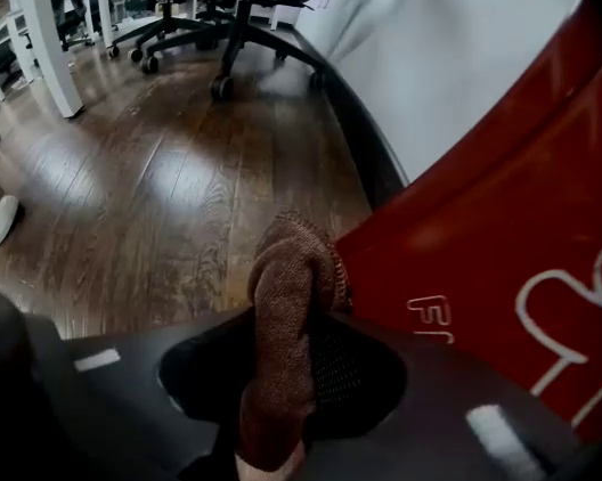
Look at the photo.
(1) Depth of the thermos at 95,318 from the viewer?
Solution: Not in this picture.
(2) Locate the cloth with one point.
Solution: 285,284
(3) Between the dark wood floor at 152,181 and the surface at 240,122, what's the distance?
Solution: Approx. 8.2 in.
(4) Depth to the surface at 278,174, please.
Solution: Approx. 10.7 in.
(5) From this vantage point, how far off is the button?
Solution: Button not visible.
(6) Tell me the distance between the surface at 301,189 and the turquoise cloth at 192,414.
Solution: Not in view.
